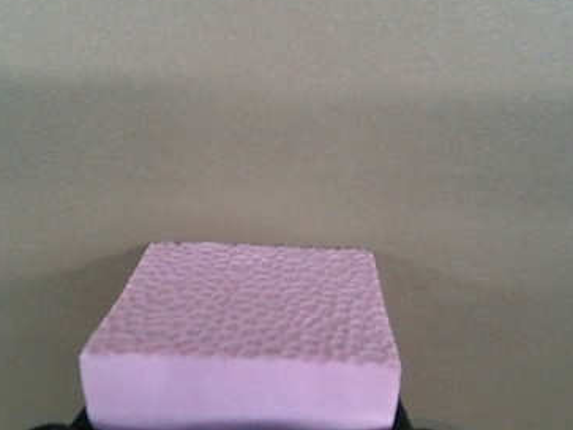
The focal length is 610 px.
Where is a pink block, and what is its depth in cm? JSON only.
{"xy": [240, 370], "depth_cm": 11.1}
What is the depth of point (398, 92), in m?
0.155
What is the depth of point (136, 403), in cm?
11.4
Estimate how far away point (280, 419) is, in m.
0.114
